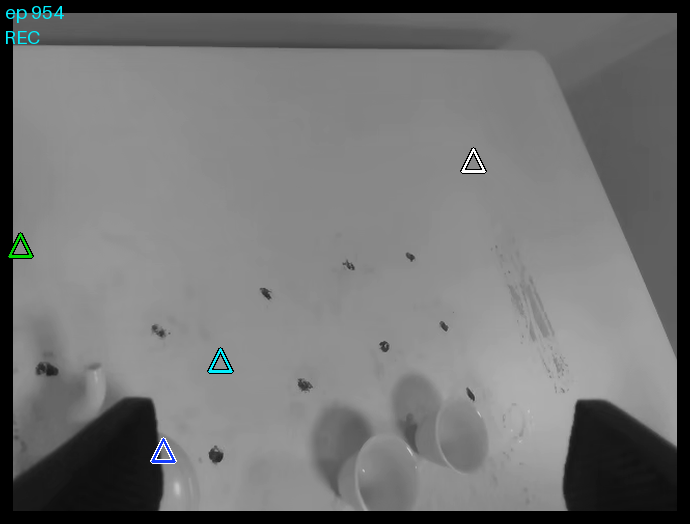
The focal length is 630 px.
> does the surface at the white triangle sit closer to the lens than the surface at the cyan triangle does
no
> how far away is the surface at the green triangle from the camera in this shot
363 mm
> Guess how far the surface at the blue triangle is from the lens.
375 mm
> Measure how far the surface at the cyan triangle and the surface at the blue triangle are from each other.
69 mm
